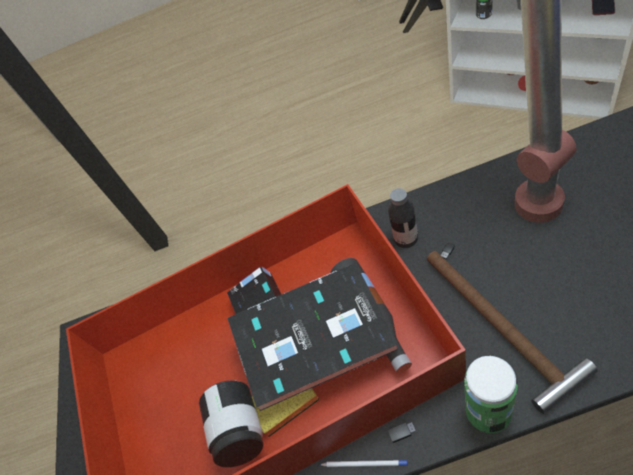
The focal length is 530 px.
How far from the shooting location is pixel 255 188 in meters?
2.463

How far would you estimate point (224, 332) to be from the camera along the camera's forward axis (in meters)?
1.047

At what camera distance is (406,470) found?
2.718 ft

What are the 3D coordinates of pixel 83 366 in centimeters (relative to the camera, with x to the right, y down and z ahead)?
(-42.8, 23.8, 97.6)

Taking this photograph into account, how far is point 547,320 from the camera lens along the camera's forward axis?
912mm

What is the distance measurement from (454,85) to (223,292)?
1.752 metres

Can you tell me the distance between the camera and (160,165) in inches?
106.96

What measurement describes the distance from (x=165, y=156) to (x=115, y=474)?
2074 mm

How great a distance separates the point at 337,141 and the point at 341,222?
4.817 ft

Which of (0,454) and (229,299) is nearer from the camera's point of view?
(229,299)

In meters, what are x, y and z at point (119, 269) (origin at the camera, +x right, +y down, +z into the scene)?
(-0.882, 0.143, 2.371)

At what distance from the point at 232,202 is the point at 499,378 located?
1.867 metres

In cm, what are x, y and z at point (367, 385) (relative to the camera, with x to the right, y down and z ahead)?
(8.8, 25.5, 91.8)

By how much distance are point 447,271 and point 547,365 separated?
23.4cm

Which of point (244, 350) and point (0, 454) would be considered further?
point (0, 454)

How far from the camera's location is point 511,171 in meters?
1.110

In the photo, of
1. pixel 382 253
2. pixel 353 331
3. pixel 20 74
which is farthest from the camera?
pixel 20 74

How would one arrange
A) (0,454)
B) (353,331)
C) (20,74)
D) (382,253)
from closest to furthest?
(353,331) → (382,253) → (20,74) → (0,454)

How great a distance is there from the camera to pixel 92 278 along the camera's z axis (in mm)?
2378

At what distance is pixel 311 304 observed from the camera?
3.039 feet

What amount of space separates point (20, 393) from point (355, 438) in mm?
1782

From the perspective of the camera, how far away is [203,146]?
272.2 cm
